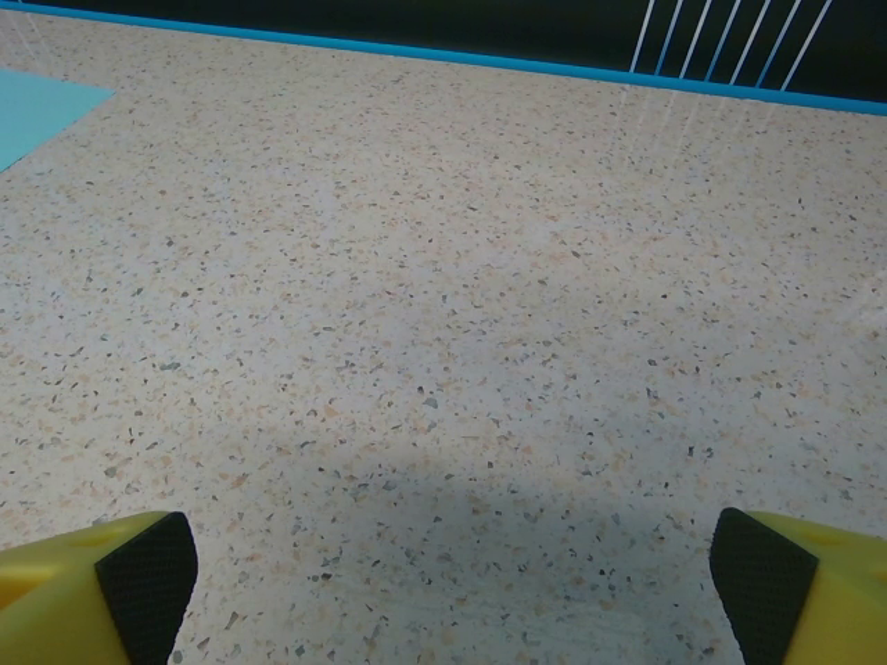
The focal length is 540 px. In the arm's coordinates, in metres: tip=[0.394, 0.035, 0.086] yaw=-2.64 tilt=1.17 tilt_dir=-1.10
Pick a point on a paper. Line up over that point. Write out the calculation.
Paper: pixel (40, 111)
Going straight down, the gripper lands at: (439, 641)
Error right in the picture ≈ -0.240 m
Error up in the picture ≈ 0.280 m
Picture right, in the arm's axes = (cos(yaw), sin(yaw)) = (cos(-2.64), sin(-2.64)) = (-0.877, -0.481)
Picture up, in the arm's axes = (-sin(yaw), cos(yaw)) = (0.481, -0.877)
Move = error right × picture right + error up × picture up = -0.240 × (-0.877, -0.481) + 0.280 × (0.481, -0.877) = (0.345, -0.130) m
Goal = tip + move = (0.394, 0.035) + (0.345, -0.130) = (0.739, -0.095) m
Length of the move = √(0.345² + (-0.130)²) = 0.369 m
Lined up to begin with (within 0.02 m)? 0.369 ≥ 0.02, so no
